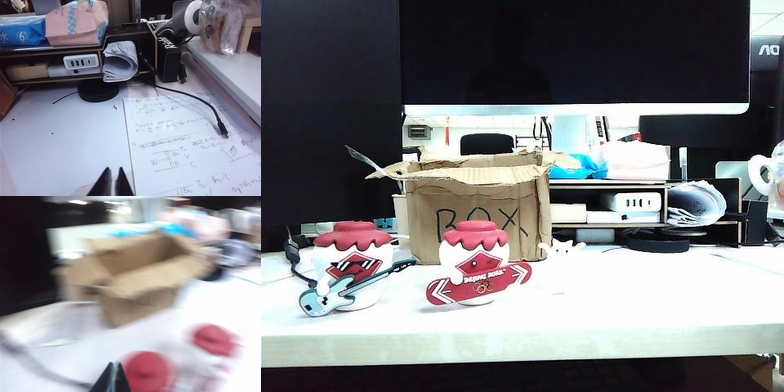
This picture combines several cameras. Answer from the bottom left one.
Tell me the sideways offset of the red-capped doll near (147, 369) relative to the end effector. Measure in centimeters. right 2.4 centimeters
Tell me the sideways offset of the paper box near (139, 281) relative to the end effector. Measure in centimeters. right 1.5 centimeters
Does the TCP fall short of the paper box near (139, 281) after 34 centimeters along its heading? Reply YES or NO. NO
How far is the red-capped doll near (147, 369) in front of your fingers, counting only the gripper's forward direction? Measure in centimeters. 7.3 centimeters
